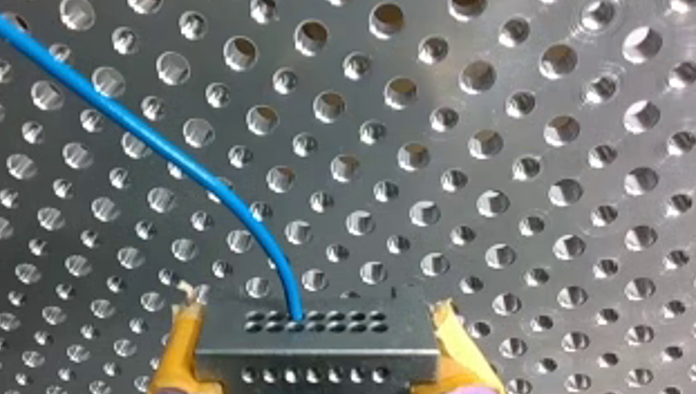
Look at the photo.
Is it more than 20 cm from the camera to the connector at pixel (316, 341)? no
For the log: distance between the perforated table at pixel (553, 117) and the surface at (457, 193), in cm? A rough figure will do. 3 cm
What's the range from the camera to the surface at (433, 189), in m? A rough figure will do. 0.20 m
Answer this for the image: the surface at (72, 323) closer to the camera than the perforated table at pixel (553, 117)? no
